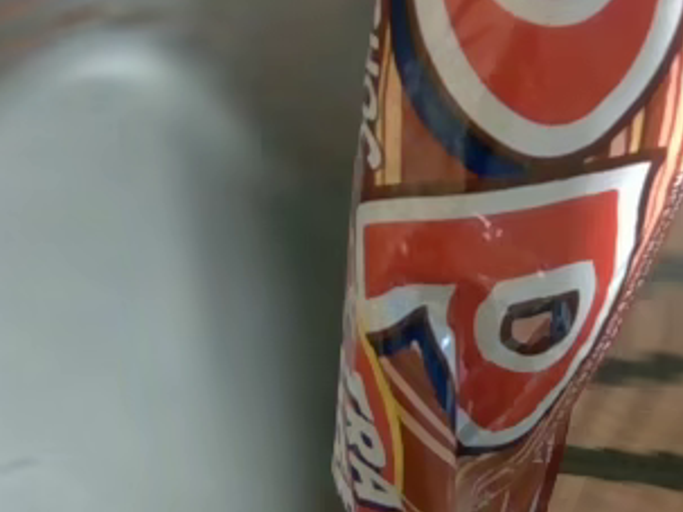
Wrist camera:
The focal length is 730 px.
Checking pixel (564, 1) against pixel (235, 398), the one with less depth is pixel (564, 1).
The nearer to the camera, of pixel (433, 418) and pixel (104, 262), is pixel (433, 418).
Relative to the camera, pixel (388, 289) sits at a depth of 8 centimeters.
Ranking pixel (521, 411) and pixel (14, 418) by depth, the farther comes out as pixel (14, 418).
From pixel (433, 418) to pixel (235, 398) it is 28 centimeters.
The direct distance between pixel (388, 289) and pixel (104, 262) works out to 29 centimeters.
